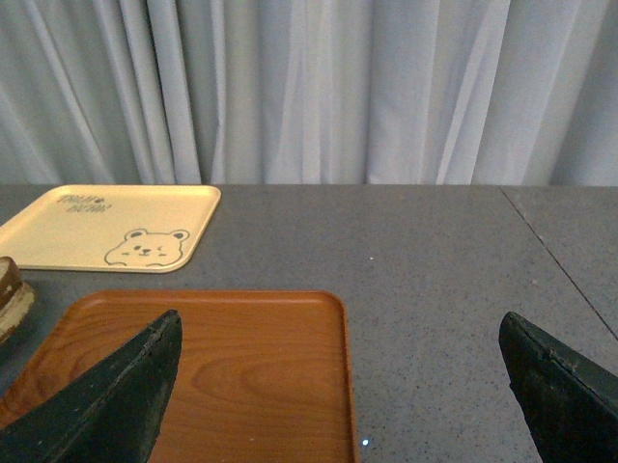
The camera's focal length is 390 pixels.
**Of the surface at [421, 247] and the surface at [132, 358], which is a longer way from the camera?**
The surface at [421, 247].

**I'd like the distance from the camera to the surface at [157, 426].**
~0.088 meters.

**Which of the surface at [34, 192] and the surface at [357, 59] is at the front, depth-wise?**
The surface at [357, 59].

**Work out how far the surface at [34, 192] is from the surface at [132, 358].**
~0.776 meters.

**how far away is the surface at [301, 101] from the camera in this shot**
~0.595 meters.

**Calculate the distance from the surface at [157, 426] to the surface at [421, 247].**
~0.479 meters.

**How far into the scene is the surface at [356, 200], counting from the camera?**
~0.647 meters.

